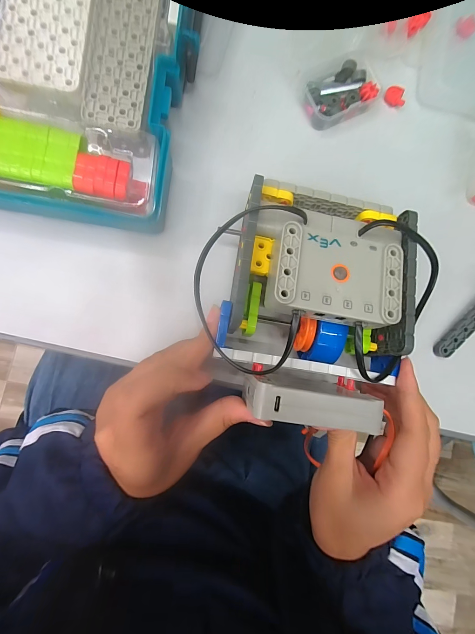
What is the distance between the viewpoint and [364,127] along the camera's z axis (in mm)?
246

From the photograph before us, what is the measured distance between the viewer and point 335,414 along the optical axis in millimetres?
156

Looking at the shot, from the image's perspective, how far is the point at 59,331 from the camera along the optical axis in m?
0.256

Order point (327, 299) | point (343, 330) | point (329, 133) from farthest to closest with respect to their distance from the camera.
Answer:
point (329, 133) > point (343, 330) > point (327, 299)

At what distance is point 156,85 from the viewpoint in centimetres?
18.2

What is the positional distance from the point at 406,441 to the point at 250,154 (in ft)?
0.794

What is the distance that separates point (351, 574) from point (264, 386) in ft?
0.522

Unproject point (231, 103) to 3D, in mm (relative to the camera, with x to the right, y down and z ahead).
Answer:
(-5, -180, 234)

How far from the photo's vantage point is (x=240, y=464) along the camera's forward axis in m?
0.356

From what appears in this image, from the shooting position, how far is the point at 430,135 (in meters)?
0.252

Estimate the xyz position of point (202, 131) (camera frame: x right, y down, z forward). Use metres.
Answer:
(-0.029, -0.153, 0.229)

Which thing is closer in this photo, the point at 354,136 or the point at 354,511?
the point at 354,511

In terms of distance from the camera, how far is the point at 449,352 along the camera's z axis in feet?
0.765

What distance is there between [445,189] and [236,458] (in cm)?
36.8

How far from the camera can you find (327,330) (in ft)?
0.594

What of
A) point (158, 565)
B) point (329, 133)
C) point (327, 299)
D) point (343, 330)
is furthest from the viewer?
point (329, 133)

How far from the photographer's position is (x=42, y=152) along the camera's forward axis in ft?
0.559

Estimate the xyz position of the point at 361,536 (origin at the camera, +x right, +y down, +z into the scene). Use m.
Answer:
(0.078, 0.138, 0.174)

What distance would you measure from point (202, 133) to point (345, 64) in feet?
0.441

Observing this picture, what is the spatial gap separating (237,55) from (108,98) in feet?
0.417

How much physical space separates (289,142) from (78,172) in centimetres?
16.9

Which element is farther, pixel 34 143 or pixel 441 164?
pixel 441 164
